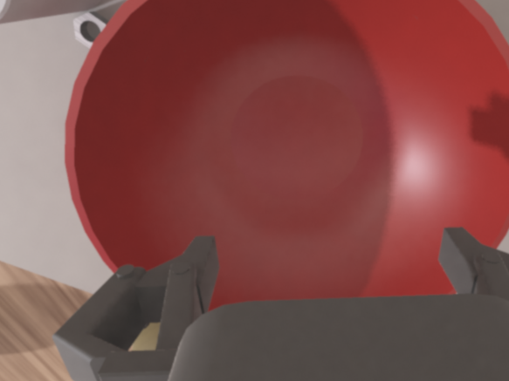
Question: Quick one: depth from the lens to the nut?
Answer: 161 mm

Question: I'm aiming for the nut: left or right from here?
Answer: Left

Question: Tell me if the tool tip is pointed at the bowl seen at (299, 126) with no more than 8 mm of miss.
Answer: No

